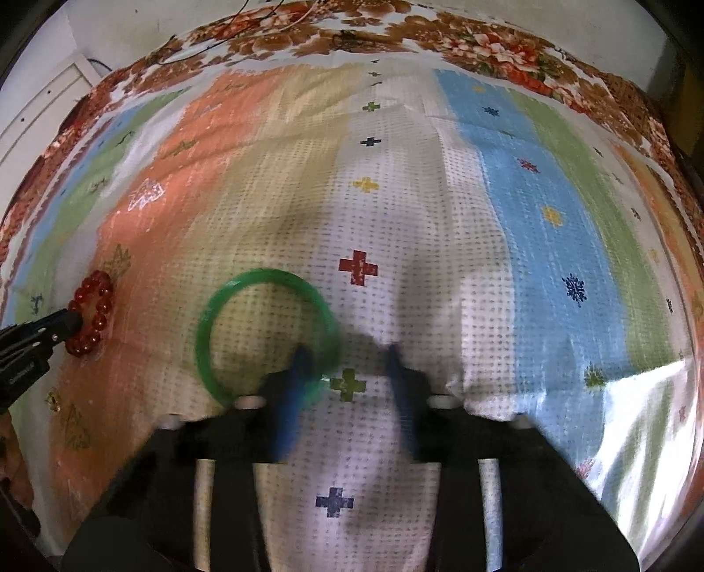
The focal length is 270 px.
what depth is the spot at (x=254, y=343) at about 12 cm
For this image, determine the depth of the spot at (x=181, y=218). about 16 cm
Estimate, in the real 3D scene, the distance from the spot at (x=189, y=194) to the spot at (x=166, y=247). about 5 cm
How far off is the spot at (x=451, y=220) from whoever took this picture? about 15 cm
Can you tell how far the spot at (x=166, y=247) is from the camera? about 15 cm
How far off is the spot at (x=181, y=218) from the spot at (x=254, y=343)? about 12 cm
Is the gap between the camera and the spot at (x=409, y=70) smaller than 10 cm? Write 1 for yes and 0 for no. 0
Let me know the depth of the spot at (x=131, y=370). about 12 cm
